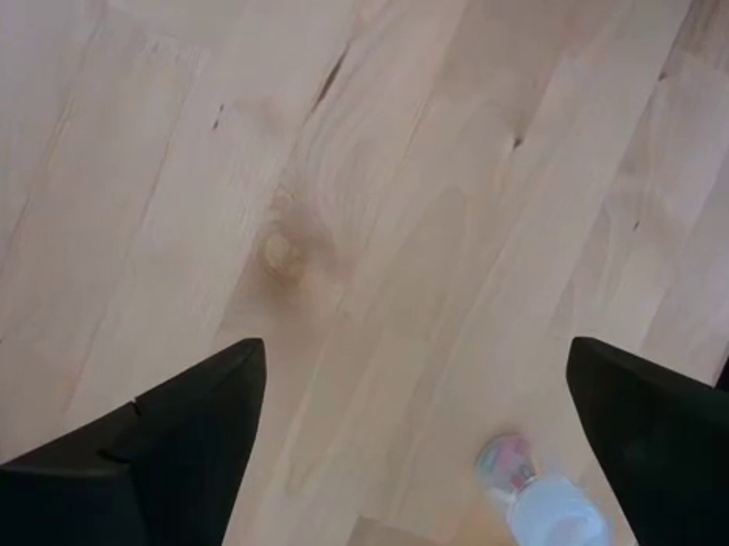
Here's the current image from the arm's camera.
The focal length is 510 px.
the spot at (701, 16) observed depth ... 23.4 centimeters
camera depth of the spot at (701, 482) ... 6.6 centimeters
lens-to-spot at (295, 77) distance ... 22.1 centimeters
